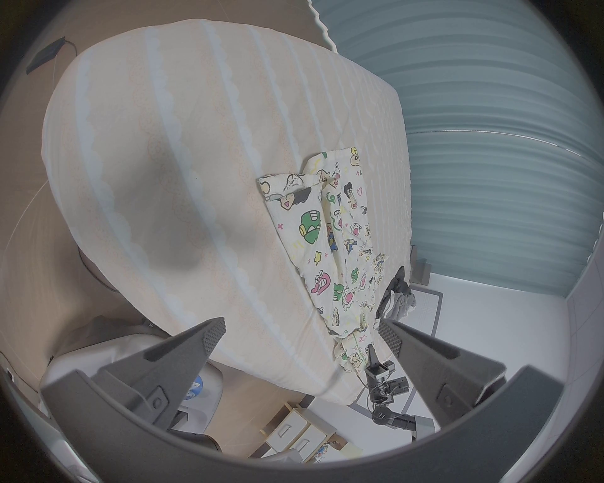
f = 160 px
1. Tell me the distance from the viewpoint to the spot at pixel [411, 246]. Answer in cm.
178.9 centimetres
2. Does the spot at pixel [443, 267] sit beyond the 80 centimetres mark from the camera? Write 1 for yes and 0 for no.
1
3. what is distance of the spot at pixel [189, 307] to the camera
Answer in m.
0.146 metres
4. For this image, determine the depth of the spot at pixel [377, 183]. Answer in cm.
50.5 centimetres
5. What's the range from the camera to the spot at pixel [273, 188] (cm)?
18.8 centimetres
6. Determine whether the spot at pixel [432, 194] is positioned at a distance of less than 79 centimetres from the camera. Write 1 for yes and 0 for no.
0
